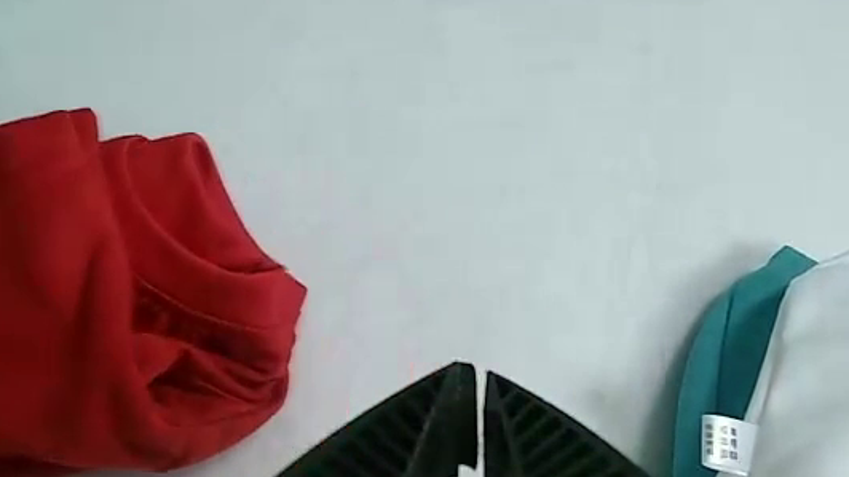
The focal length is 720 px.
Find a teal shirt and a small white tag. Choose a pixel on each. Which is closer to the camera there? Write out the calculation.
Teal shirt: at (734, 329), depth ~ 23.8 cm
Small white tag: at (728, 437), depth ~ 19.3 cm
Compare the depths: 19.3 < 23.8
Answer: small white tag
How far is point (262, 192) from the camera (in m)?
0.237
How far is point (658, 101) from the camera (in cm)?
29.1
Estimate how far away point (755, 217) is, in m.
0.279
